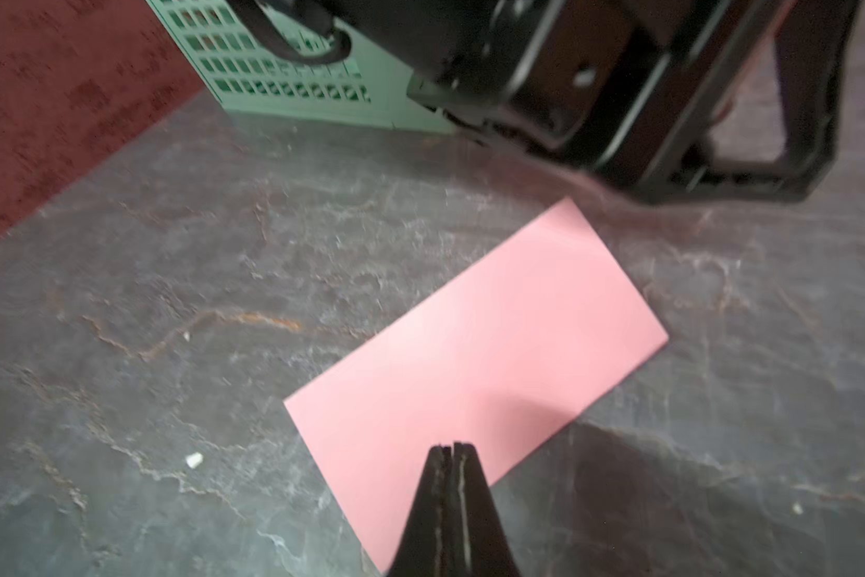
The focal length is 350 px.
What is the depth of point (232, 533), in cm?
15.3
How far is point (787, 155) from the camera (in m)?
0.10
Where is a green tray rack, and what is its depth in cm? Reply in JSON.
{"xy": [353, 91], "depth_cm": 30.1}
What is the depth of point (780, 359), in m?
0.14
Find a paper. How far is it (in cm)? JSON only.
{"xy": [492, 365], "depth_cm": 14.2}
